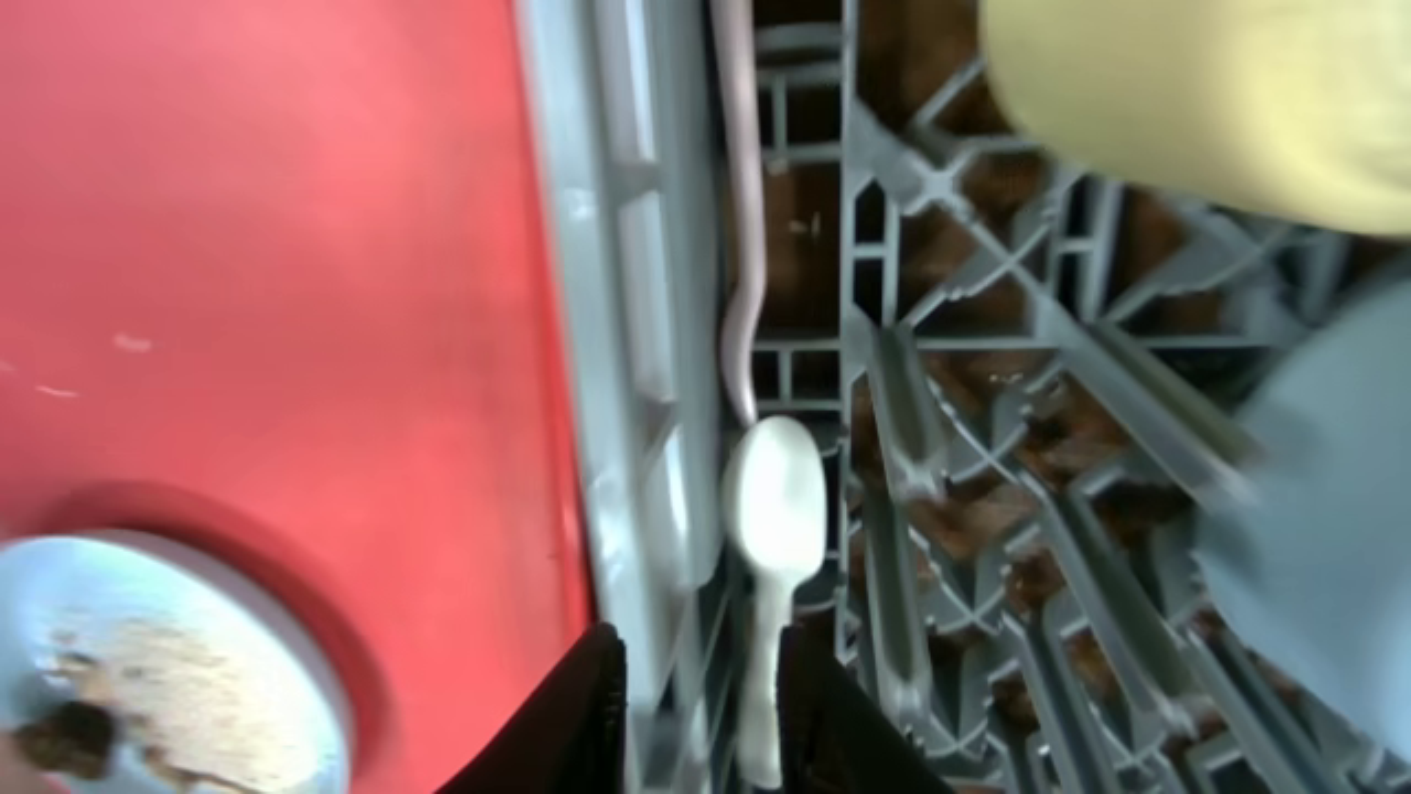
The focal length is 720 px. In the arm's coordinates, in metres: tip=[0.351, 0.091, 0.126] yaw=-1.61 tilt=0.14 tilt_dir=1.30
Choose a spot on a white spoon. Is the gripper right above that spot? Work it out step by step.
White spoon: at (777, 486)
Where the gripper would land: (755, 376)
Error right in the picture ≈ 0.008 m
Error up in the picture ≈ -0.025 m
Picture right, in the arm's axes = (cos(yaw), sin(yaw)) = (cos(-1.61), sin(-1.61)) = (-0.039, -0.999)
Picture up, in the arm's axes = (-sin(yaw), cos(yaw)) = (0.999, -0.039)
Move = error right × picture right + error up × picture up = 0.008 × (-0.039, -0.999) + (-0.025) × (0.999, -0.039) = (-0.025, -0.007) m
New position = tip + move = (0.351, 0.091) + (-0.025, -0.007) = (0.326, 0.084) m
Length of the move = √((-0.025)² + (-0.007)²) = 0.026 m
Lined up (within 0.02 m)? 0.026 ≥ 0.02, so no
